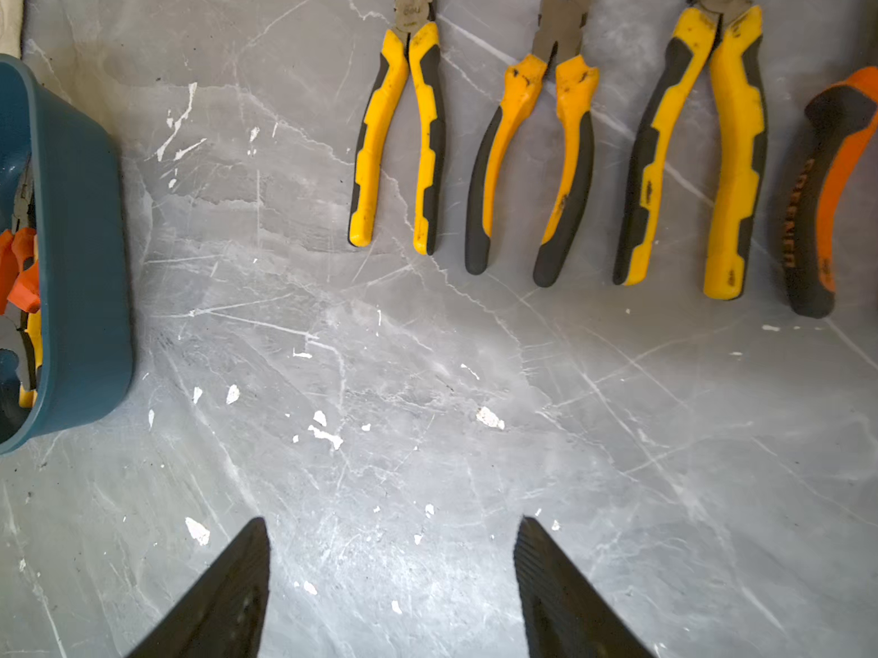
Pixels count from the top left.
Vertical direction from the tool axis to the yellow pliers at pixel [558, 39] in wrist view ... Up.
fingertips to the yellow pliers at pixel [558, 39] along approach axis ... 17.4 cm.
lateral correction for the yellow pliers at pixel [558, 39] ... Right.
